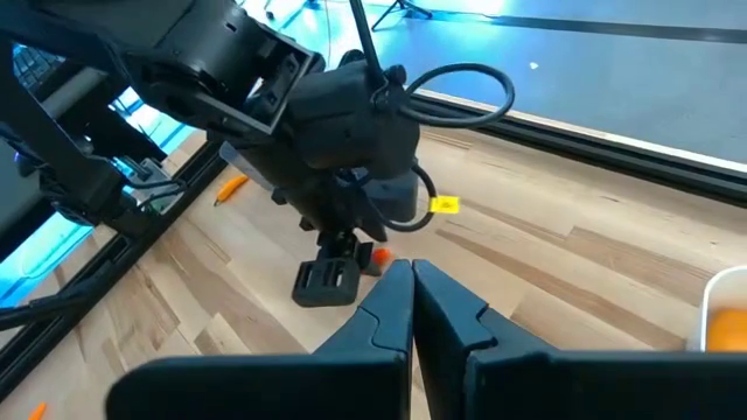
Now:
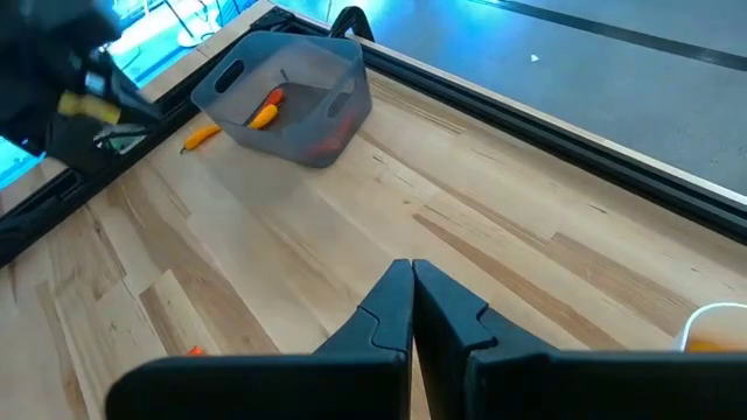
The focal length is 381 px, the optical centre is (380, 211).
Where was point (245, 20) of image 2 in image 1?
hidden
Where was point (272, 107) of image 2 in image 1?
hidden
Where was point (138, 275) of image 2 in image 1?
[190, 322]
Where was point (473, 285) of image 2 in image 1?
[502, 287]
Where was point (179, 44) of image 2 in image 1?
hidden
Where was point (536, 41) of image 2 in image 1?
[532, 49]
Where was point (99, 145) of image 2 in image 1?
[143, 209]
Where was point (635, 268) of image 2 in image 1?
[655, 250]
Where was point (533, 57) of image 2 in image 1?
[533, 65]
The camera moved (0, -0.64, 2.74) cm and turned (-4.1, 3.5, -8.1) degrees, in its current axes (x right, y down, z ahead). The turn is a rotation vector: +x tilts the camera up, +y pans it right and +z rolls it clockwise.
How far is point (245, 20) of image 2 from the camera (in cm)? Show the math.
Same point in image 1: hidden, so can't triangulate
Depth by eye ≈ 71.3 cm
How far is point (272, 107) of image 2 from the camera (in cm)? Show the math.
Same point in image 1: hidden, so can't triangulate
Depth by eye ≈ 52.6 cm
